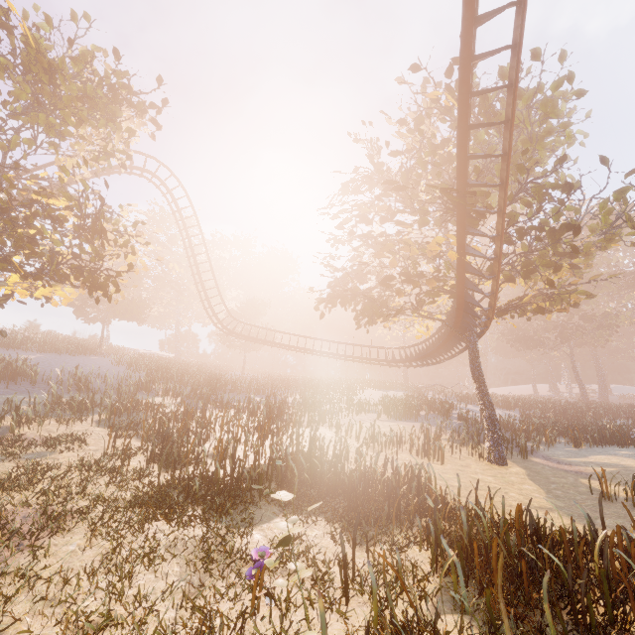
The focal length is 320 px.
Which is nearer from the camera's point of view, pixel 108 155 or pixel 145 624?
pixel 145 624

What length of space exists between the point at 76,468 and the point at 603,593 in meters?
13.3

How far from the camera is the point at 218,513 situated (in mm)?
8445

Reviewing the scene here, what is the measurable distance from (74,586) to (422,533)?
288 inches

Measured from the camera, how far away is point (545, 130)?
46.8ft

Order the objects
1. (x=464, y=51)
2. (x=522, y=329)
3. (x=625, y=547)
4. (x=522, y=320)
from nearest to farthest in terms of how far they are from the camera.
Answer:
1. (x=625, y=547)
2. (x=464, y=51)
3. (x=522, y=329)
4. (x=522, y=320)

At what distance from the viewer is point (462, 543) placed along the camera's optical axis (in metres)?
7.19

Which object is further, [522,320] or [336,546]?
[522,320]

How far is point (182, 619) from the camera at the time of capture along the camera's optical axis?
5113 mm

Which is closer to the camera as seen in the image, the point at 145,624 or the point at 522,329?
the point at 145,624

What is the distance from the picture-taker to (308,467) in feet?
39.7

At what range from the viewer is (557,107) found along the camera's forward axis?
13305 mm

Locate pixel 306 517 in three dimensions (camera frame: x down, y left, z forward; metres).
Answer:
(5.47, 0.31, 8.68)

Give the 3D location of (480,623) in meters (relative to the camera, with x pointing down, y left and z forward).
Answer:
(4.78, -2.55, 4.96)

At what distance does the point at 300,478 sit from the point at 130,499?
4.96 metres

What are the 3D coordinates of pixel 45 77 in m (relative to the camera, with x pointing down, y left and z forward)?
(-8.53, 9.69, 11.30)

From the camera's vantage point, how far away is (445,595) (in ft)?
19.6

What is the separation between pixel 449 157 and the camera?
16.5 metres

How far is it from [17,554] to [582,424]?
1389 inches

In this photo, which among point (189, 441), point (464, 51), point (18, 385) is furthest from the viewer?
point (18, 385)

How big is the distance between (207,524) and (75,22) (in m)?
17.7

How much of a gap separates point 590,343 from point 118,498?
2585 inches

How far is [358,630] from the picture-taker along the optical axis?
502cm
